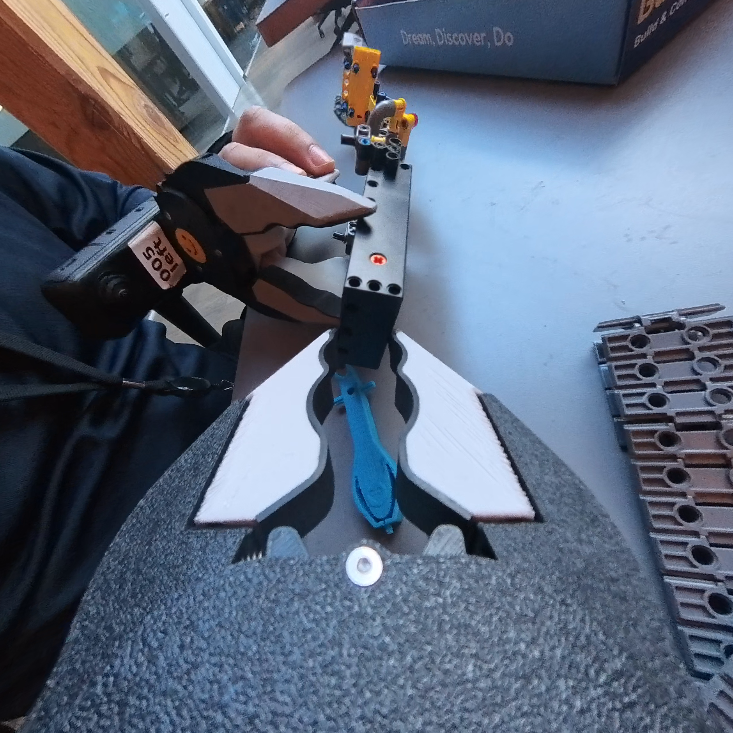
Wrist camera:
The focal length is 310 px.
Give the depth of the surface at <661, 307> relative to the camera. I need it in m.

0.139 meters.

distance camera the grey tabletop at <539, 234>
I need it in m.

0.185 meters.

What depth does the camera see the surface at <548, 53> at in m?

0.223 meters.

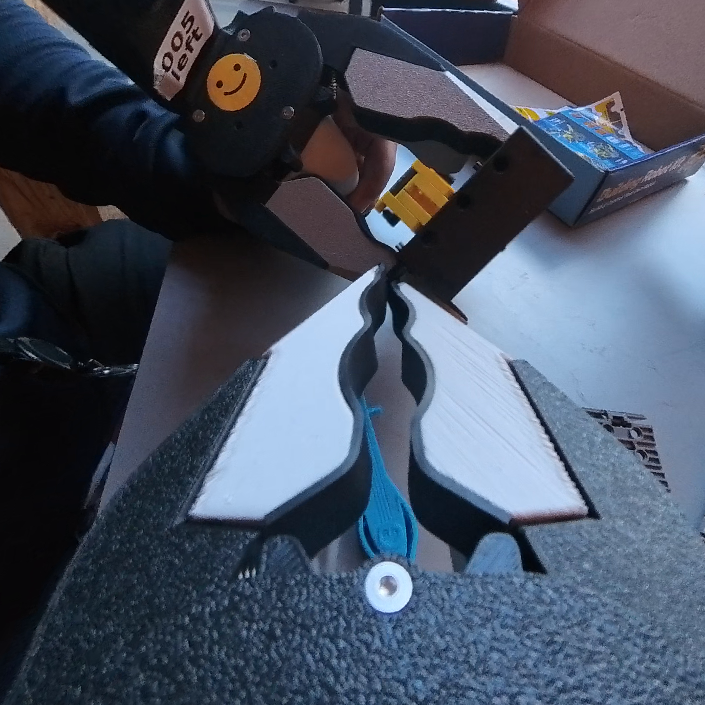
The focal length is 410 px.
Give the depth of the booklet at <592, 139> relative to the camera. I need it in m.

0.412 meters.

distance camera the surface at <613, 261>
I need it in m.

0.317 meters.

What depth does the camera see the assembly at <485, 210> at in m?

0.128 meters.

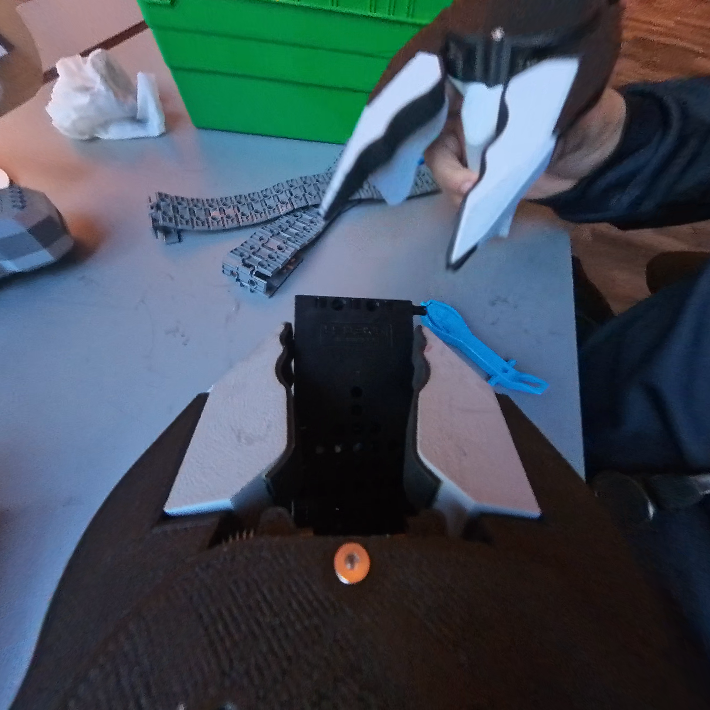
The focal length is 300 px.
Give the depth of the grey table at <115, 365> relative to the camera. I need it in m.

0.191 meters.

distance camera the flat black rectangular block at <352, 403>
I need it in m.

0.131 meters.

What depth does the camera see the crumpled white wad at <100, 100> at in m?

0.272 meters.

